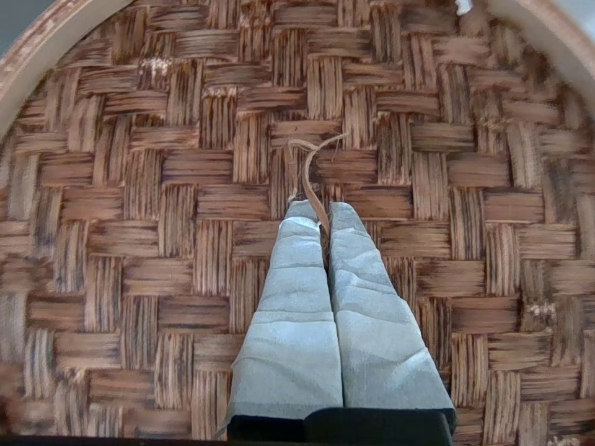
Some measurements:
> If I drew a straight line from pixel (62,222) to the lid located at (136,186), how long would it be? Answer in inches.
1.4 in
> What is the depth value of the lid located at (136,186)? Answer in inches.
6.7 in
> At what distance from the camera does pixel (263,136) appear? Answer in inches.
6.8 in
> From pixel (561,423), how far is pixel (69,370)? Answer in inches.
7.6 in
